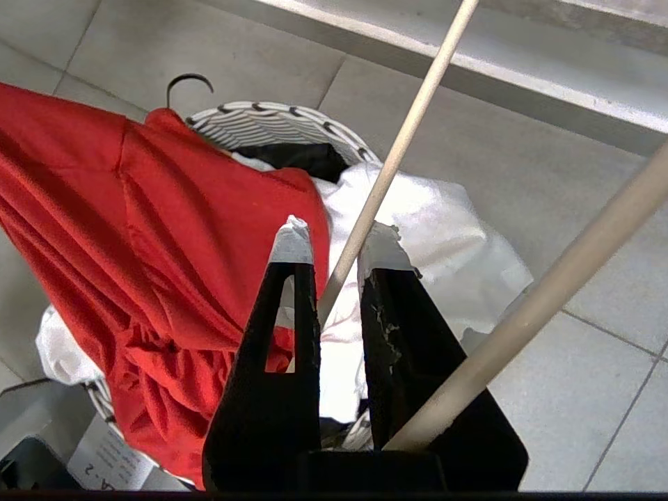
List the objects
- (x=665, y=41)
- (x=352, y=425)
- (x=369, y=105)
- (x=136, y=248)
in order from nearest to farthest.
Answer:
(x=136, y=248) → (x=352, y=425) → (x=665, y=41) → (x=369, y=105)

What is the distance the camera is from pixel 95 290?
27.8 cm

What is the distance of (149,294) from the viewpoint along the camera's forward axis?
10.97 inches

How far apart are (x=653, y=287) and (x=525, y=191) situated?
200 mm

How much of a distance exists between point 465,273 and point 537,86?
1.249 ft

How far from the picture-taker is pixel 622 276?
24.72 inches

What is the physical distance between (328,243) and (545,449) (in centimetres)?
48.6

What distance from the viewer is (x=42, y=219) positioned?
0.250 metres

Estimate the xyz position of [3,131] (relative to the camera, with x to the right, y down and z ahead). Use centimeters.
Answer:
(-18.3, -6.6, 23.6)

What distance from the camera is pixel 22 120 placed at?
24.2cm

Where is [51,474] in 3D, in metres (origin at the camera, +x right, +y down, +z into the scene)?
(-0.354, 0.282, 0.537)

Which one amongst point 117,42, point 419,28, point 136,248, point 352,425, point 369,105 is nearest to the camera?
point 136,248

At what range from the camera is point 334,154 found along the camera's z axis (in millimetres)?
446

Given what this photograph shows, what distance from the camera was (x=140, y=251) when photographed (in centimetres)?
28.4

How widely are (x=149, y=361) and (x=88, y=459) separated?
0.332m

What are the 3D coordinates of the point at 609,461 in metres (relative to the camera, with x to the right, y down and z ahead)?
(0.351, 0.271, 0.606)

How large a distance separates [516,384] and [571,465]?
0.386ft

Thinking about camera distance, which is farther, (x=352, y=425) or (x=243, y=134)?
(x=243, y=134)

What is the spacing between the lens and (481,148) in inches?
26.77

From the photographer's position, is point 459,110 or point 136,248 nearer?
point 136,248

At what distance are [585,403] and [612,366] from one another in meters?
0.060

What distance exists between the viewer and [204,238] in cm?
29.5

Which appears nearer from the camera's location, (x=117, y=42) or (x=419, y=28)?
(x=419, y=28)
